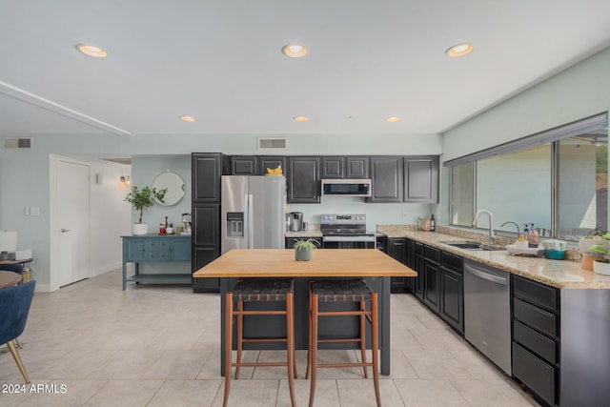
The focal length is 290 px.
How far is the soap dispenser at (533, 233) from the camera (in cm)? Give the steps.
Endpoints: (531, 223), (533, 247)
Actual size ≈ 22.8 cm
Size in the image = √((533 - 531)² + (247 - 223)²) = 24 px
Distance from the camera = focal length · actual size / size in the image = 290 · 22.8 / 24 = 275.5 cm
